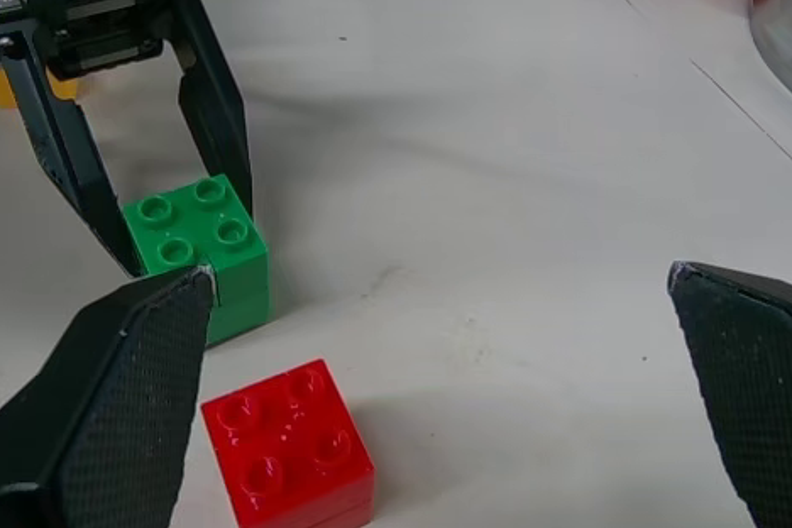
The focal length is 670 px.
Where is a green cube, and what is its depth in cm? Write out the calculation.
Pixel: (190, 225)
Edge pixels: (146, 269), (254, 227)
Apparent size = sqrt((254 - 146)**2 + (269 - 227)**2) = 116 px
Physical size ~ 3.0 cm
Depth = focal length * physical size / apparent size = 670 * 3.0 / 116 = 17.3 cm
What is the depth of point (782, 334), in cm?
7.5
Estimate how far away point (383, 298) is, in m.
0.211
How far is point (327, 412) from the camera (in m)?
0.145
